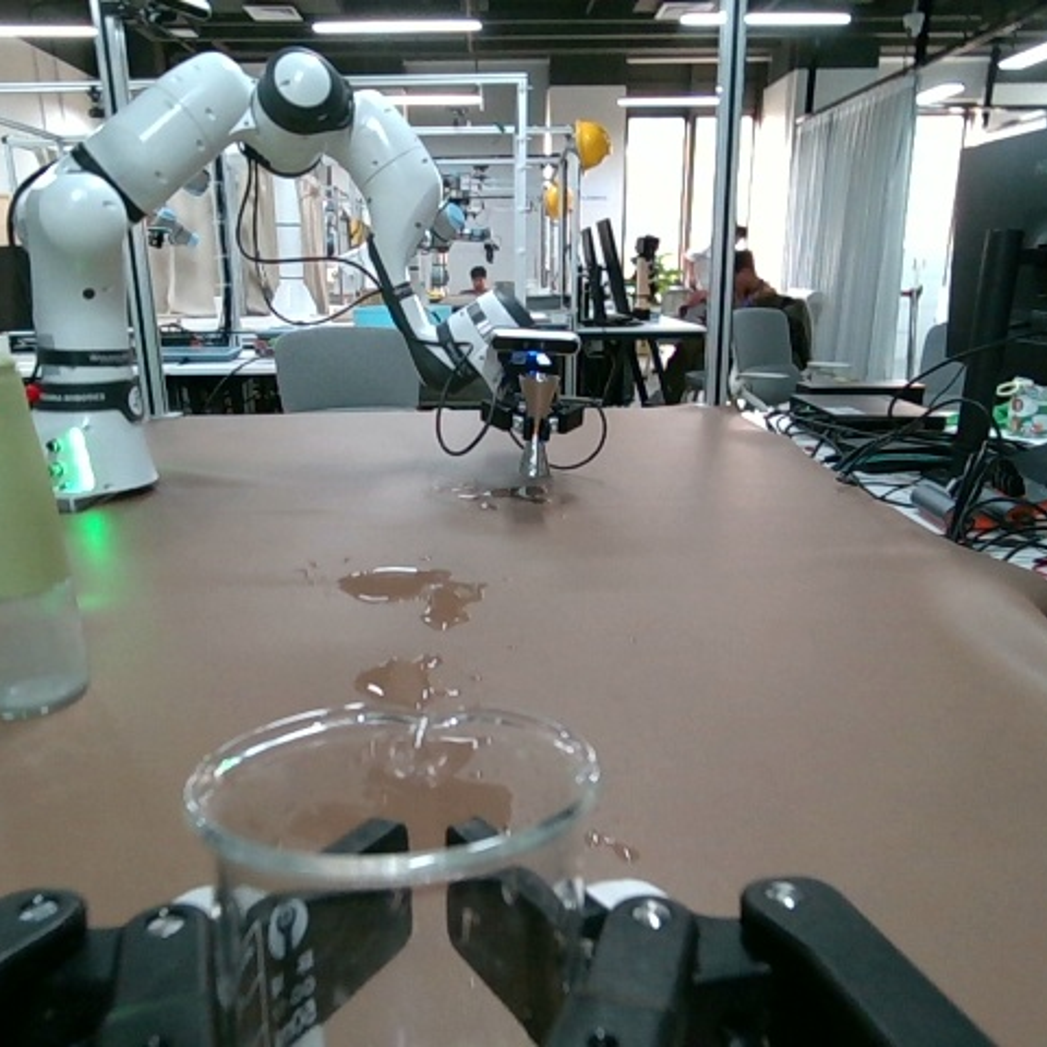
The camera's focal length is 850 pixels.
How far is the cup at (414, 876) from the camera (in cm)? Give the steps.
True span ≈ 4.7 cm
Edge pixels: (219, 876), (579, 876)
Span in pixels = 579 − 219 = 360 px
Depth = focal length × true span / span in pixels = 850 × 4.7 / 360 = 11.1 cm
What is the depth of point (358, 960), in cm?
10.1
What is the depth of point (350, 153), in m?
1.09
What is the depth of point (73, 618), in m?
0.58
